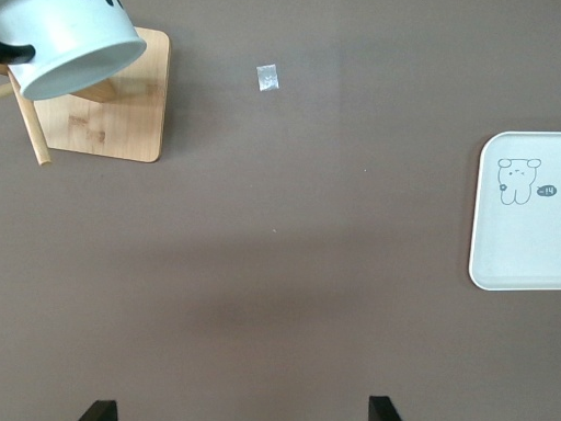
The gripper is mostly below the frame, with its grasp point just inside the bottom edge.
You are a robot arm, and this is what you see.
- Tell me how the hand must move, in its own frame, to be at the cup near x=56, y=29.
A. left: 12.4 cm / down: 18.8 cm / forward: 11.2 cm B. right: 12.4 cm / down: 18.8 cm / forward: 11.2 cm C. right: 12.4 cm / up: 18.8 cm / forward: 11.2 cm D. left: 12.4 cm / up: 18.8 cm / forward: 11.2 cm
- D.
